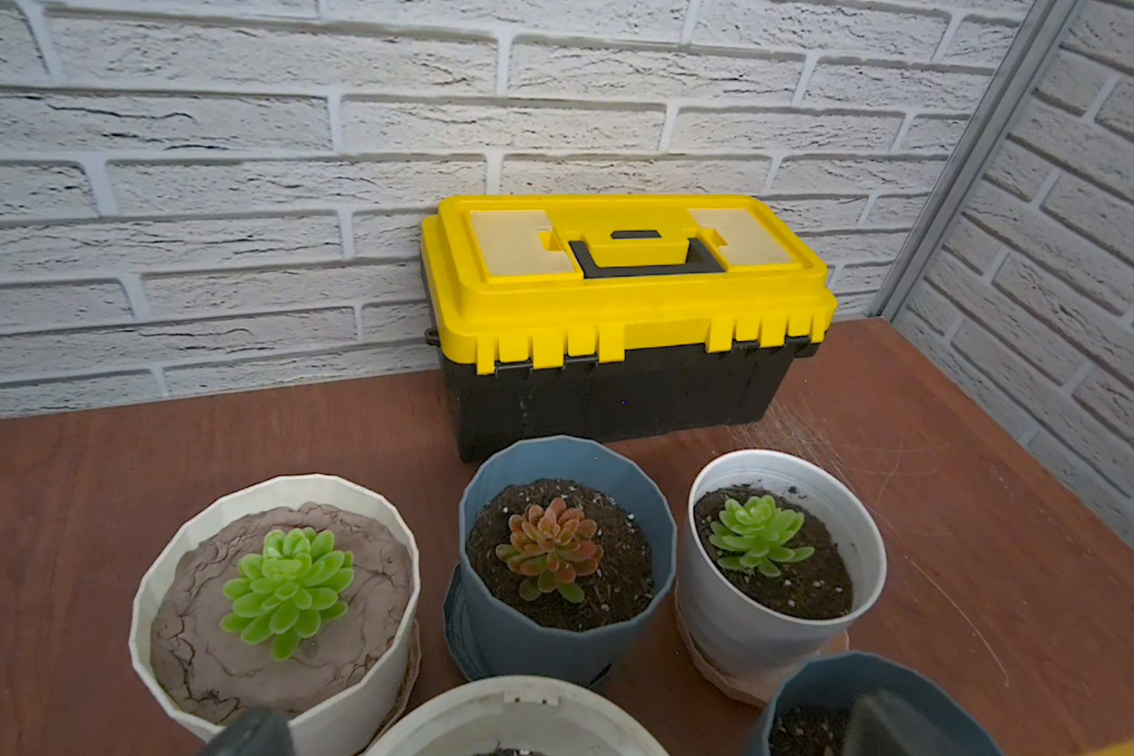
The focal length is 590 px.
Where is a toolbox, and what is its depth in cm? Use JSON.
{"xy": [626, 315], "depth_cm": 48.3}
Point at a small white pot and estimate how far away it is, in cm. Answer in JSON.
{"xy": [749, 641], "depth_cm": 38.1}
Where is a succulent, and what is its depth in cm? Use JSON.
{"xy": [286, 593], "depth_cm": 31.1}
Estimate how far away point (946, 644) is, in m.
0.487
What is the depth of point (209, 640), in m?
0.314
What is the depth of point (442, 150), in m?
0.545
